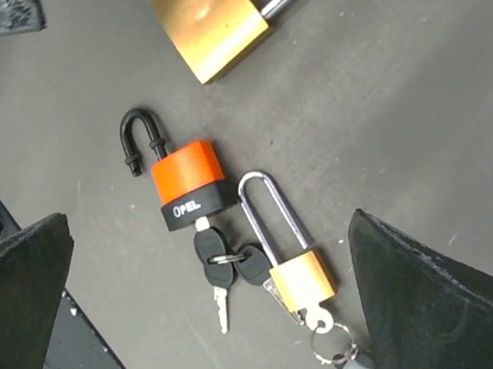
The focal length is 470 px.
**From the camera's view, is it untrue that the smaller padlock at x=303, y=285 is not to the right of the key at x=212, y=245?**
yes

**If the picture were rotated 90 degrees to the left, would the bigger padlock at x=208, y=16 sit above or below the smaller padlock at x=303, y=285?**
below

